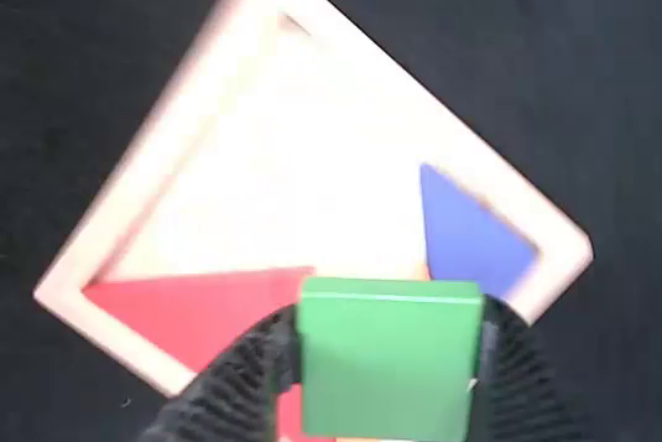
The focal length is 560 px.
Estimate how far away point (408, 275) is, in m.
0.177
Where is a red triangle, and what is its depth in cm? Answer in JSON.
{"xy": [191, 315], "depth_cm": 17.3}
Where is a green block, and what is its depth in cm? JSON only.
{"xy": [389, 346], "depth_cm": 12.3}
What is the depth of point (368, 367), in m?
0.125
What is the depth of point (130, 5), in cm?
15.7
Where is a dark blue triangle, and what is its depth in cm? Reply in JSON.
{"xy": [472, 247], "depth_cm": 17.3}
